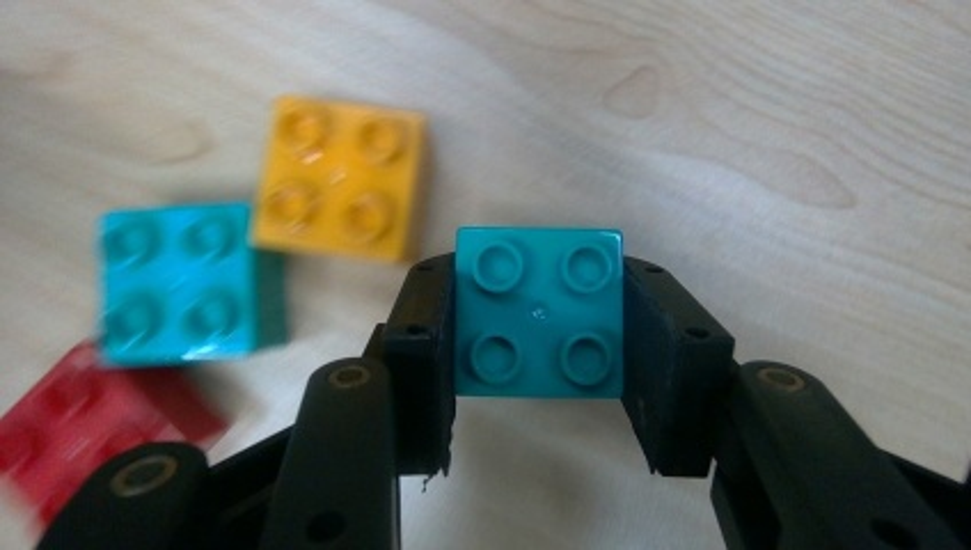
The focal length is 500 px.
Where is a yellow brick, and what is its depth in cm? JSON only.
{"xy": [342, 177], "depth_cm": 10.2}
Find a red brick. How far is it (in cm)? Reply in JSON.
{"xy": [88, 422], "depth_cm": 10.0}
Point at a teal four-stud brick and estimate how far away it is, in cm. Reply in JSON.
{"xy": [539, 312], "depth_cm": 9.0}
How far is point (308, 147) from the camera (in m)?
0.101
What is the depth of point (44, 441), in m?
0.100
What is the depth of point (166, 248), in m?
0.103
